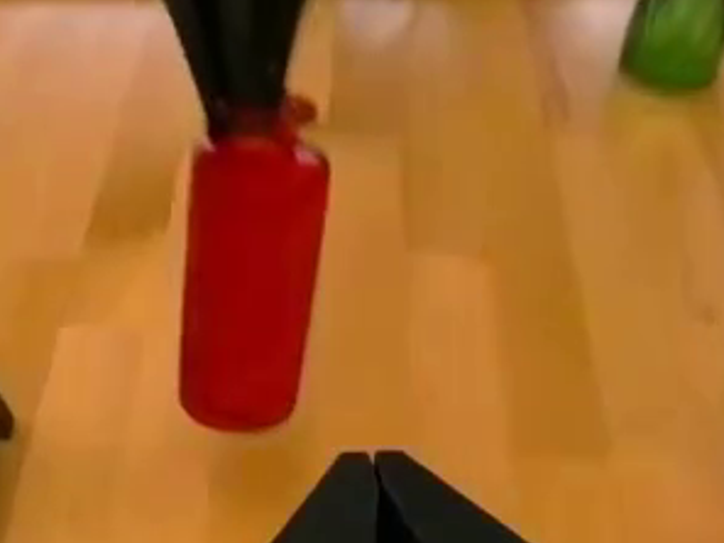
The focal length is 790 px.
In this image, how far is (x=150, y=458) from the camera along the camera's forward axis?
1.210 feet

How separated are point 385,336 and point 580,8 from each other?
33.8 centimetres

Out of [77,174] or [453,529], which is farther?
[77,174]

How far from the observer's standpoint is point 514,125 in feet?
1.75

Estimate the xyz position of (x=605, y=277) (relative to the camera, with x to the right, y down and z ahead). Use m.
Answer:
(0.132, 0.004, 0.449)

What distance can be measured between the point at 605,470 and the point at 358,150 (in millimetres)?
250

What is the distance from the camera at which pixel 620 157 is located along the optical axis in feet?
1.69

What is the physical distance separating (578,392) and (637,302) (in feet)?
0.23

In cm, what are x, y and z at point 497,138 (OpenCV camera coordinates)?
(8.5, -8.3, 52.3)

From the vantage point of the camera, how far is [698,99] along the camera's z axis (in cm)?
55.4

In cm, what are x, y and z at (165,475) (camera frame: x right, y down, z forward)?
(-9.4, 9.7, 36.3)

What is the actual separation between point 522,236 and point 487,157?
0.224ft

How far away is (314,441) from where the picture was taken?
378mm

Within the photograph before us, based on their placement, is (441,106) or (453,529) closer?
(453,529)

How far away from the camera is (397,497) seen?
87mm

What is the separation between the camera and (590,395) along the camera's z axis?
1.309 feet

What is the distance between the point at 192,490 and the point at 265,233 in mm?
145

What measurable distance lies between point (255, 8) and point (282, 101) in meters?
0.04

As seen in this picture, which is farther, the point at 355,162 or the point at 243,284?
the point at 355,162

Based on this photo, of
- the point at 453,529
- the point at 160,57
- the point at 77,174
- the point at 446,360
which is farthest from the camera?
the point at 160,57

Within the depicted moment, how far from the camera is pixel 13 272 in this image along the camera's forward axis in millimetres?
443

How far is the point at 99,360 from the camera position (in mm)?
405

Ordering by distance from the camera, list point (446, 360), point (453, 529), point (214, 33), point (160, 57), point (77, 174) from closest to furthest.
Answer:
point (453, 529) → point (214, 33) → point (446, 360) → point (77, 174) → point (160, 57)
